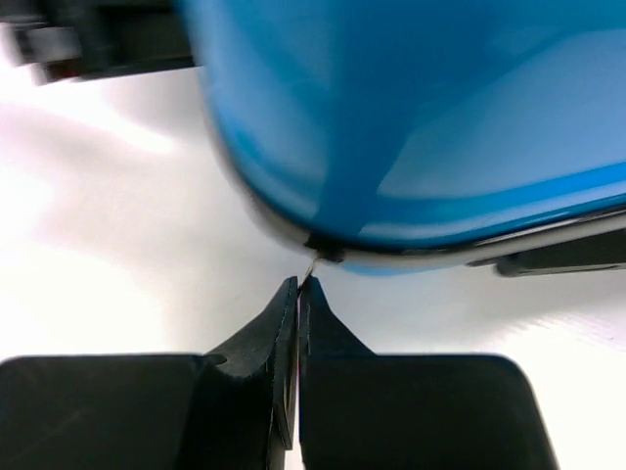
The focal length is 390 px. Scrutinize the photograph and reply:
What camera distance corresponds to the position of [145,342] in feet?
0.708

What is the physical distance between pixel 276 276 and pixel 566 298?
6.71 inches

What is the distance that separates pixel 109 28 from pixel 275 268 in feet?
0.475

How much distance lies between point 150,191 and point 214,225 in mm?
54

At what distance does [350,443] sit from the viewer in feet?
0.087

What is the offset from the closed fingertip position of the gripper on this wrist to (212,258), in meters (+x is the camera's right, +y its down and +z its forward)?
(-0.057, -0.002, 0.085)

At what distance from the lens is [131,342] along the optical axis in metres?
0.216

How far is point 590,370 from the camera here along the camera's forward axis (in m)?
0.198

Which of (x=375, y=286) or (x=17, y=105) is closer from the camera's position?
(x=375, y=286)

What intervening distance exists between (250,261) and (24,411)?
20.4cm

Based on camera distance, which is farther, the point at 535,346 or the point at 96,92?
the point at 96,92

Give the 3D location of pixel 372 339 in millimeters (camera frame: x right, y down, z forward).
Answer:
(34, 61, 212)

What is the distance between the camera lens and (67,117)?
0.925 ft

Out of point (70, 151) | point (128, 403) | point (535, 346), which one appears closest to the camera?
point (128, 403)

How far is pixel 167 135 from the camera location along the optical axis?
271mm

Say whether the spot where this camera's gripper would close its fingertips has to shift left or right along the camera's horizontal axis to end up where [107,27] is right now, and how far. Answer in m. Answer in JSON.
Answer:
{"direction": "left", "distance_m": 0.065}

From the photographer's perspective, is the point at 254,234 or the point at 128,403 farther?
the point at 254,234

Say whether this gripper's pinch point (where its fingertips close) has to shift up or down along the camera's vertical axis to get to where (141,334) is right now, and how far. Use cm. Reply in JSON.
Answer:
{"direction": "down", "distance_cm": 4.1}

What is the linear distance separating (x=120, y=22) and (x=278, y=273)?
0.146 meters

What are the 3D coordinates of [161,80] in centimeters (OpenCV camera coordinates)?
(-11.7, -11.6, 29.2)

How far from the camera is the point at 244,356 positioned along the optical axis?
7.4cm

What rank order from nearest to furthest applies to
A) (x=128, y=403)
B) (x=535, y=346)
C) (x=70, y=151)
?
(x=128, y=403) → (x=535, y=346) → (x=70, y=151)

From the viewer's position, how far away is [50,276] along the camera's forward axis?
9.22 inches

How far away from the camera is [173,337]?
21.6cm

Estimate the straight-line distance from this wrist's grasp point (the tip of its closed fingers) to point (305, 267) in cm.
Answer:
8.0

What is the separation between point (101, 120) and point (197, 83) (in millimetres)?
76

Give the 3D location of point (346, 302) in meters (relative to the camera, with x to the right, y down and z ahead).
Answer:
(0.020, 0.042, 0.221)
